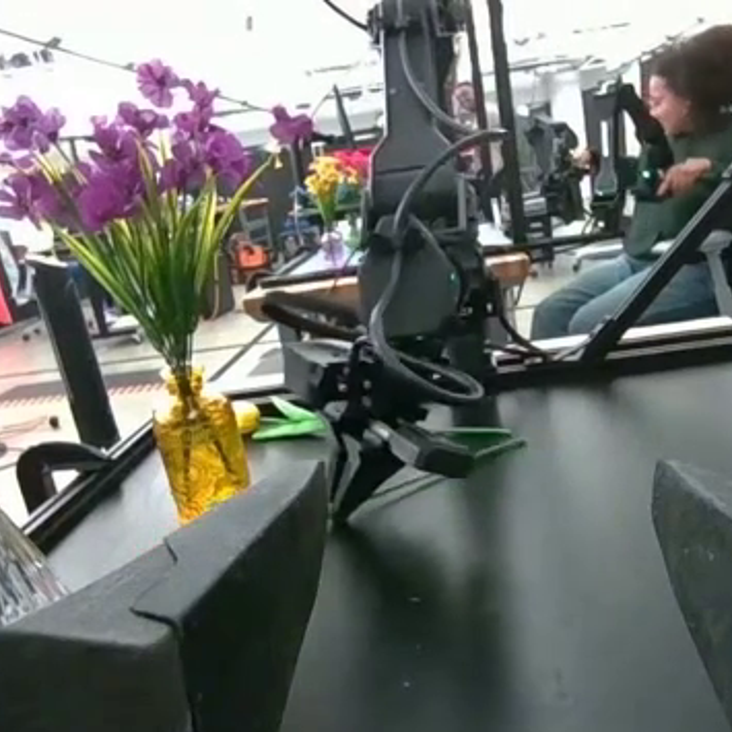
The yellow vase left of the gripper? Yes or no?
yes
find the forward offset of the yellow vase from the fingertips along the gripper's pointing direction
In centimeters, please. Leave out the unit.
36.4
